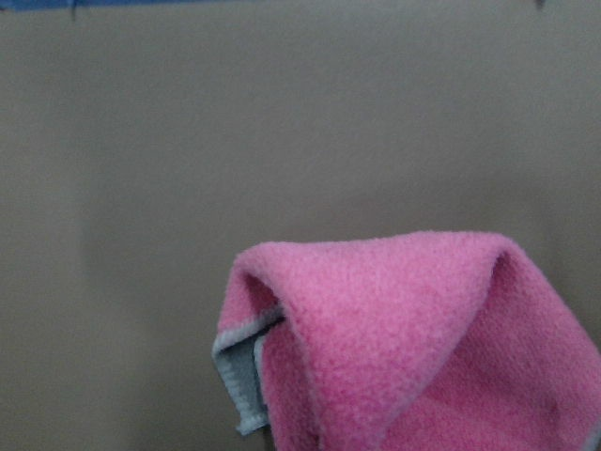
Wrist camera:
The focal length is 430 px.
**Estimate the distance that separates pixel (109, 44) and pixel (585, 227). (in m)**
0.209 metres

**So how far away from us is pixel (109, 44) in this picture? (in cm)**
17.6 centimetres

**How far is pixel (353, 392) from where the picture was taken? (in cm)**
11.8 centimetres

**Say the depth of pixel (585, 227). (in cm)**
18.0 centimetres

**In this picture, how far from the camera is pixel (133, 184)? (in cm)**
18.2 centimetres

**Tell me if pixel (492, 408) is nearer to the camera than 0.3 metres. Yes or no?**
yes

